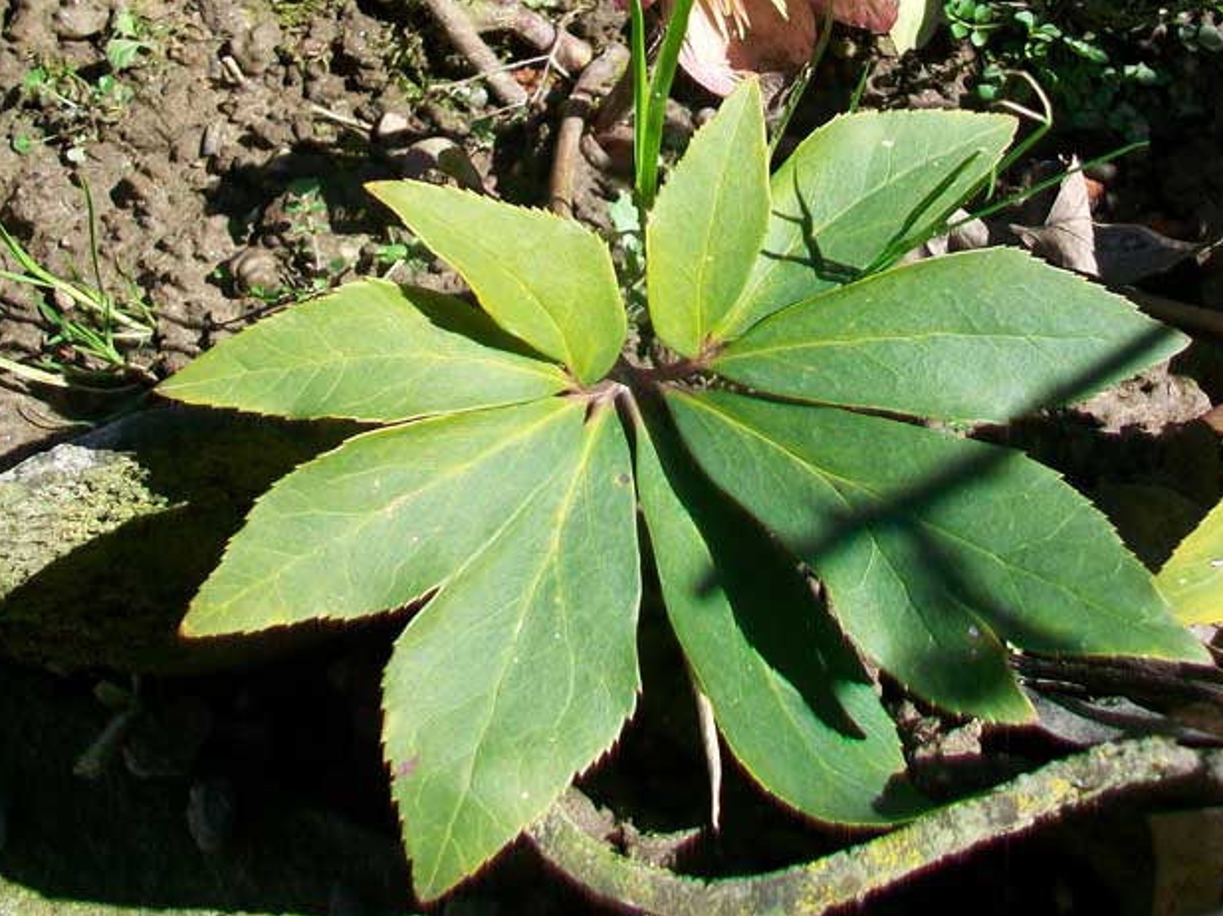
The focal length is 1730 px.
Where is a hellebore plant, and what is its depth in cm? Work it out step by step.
Location: (700, 464)
Endpoints: (201, 591), (1176, 345)
Apparent size = sqrt((1176 - 201)**2 + (591 - 345)**2) = 1006 px
Physical size ~ 20.7 cm
Distance from the camera = focal length * physical size / apparent size = 1730 * 20.7 / 1006 = 35.6 cm
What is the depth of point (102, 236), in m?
0.498
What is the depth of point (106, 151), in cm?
50.7
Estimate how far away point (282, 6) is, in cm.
53.0
